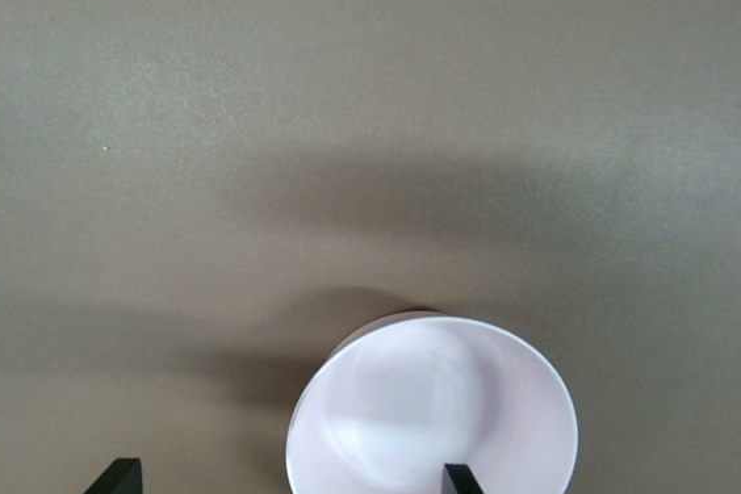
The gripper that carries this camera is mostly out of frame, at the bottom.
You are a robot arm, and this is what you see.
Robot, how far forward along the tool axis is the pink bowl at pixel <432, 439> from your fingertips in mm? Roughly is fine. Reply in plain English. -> The remaining forward travel before the fingers are even with the pink bowl at pixel <432, 439> is 86 millimetres.
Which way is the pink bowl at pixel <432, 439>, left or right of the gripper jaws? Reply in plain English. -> In the photo, the pink bowl at pixel <432, 439> is found to the right of the gripper.
